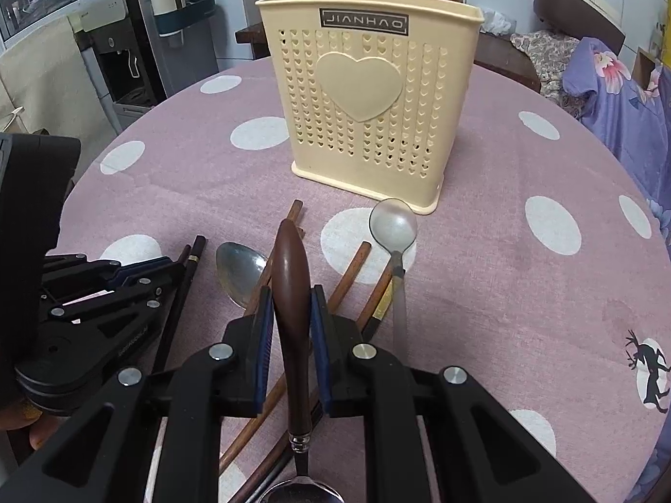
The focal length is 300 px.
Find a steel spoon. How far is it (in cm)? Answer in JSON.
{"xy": [240, 265], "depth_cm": 19.7}
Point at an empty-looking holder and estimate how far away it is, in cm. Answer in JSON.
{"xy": [372, 70], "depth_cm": 15.7}
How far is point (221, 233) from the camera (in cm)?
23.3
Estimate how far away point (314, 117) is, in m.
0.212
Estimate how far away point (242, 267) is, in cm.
19.6
